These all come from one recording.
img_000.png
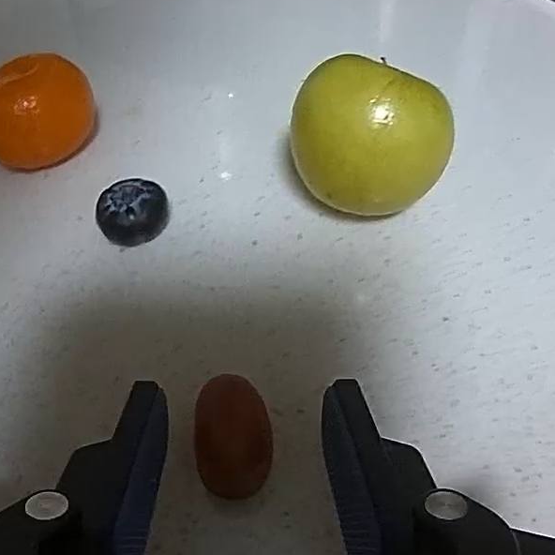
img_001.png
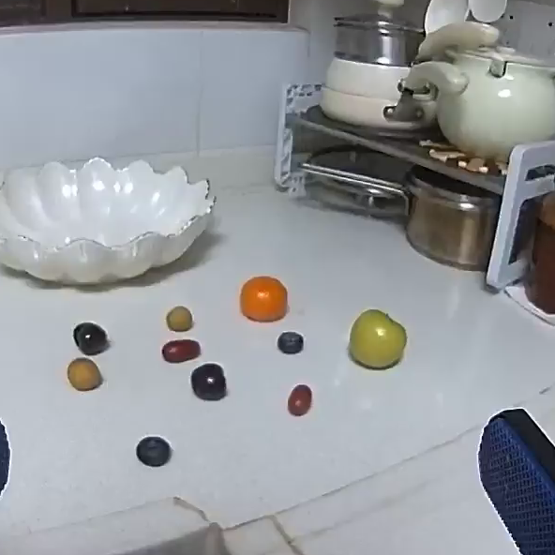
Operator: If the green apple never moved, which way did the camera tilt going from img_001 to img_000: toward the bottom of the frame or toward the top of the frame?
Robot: Toward the bottom of the frame
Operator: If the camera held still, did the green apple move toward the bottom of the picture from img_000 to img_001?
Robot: Yes
